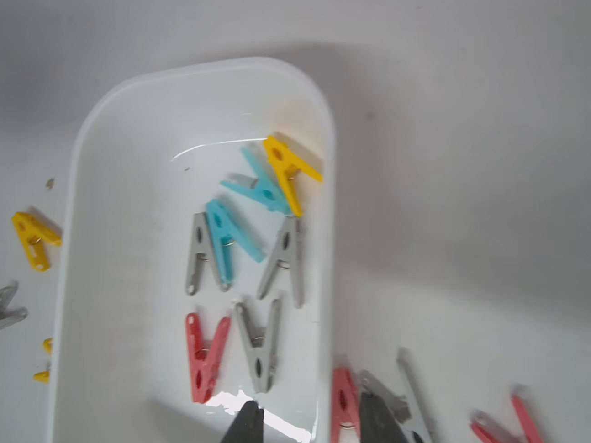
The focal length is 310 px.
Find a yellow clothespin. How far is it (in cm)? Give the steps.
Pixel: (283, 158)
Opposite edges: (278, 179), (308, 164)
Size in the image = sqrt((308 - 278)^2 + (179 - 164)^2) = 34 px
Actual size: about 2.1 cm
Depth = focal length * actual size / size in the image = 310 * 2.1 / 34 = 19.1 cm
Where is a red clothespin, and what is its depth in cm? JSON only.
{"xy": [203, 357], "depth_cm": 20.8}
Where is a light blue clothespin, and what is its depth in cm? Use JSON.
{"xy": [225, 230], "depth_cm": 21.1}
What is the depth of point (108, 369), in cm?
19.8
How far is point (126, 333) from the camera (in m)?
0.214
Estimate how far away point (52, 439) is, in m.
0.163
